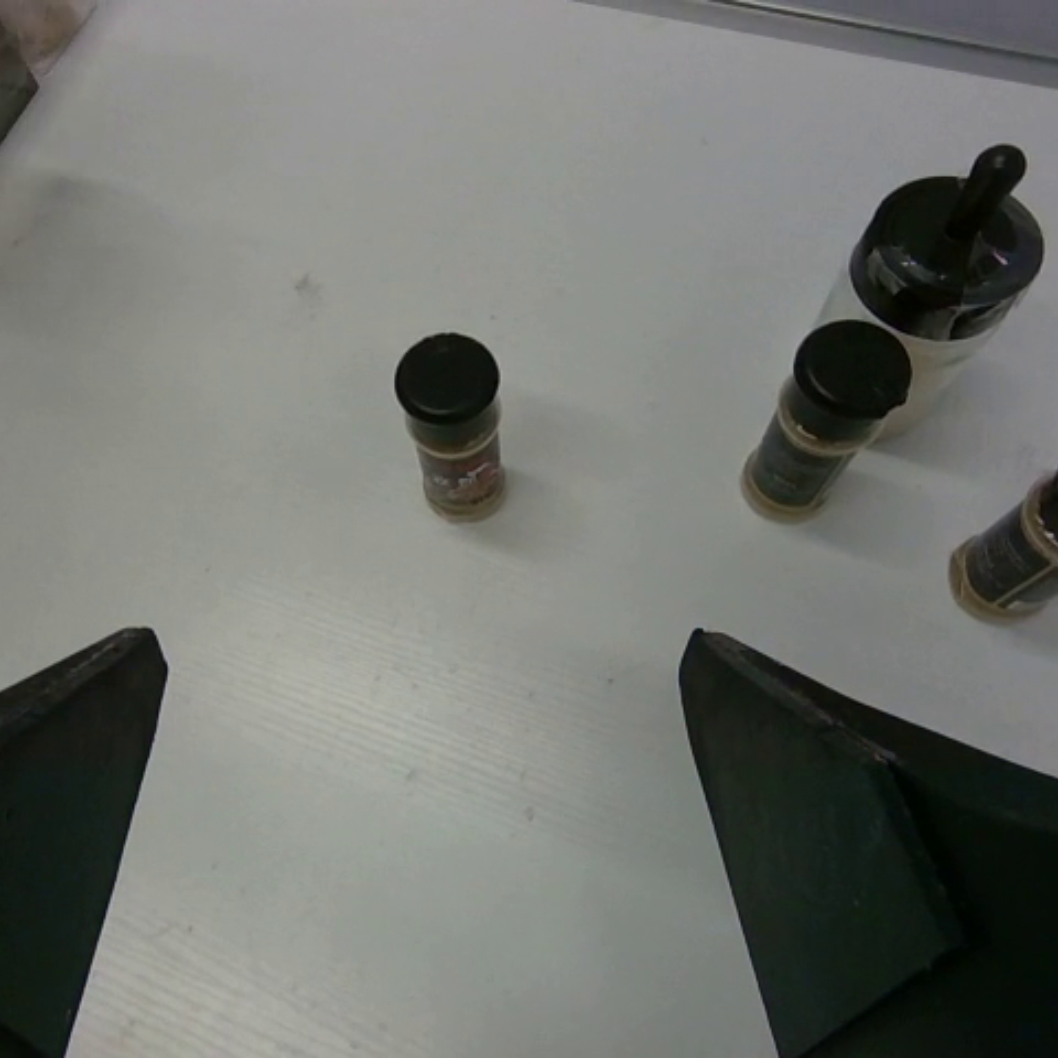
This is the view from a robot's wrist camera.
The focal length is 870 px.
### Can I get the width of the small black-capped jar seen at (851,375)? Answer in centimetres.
I'd estimate 4 centimetres.

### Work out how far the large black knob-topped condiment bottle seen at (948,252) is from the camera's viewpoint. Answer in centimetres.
Estimated at 32 centimetres.

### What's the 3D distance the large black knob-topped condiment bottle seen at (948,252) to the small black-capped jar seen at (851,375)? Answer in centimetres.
They're about 6 centimetres apart.

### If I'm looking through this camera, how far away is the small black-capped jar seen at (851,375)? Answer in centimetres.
Approximately 31 centimetres.

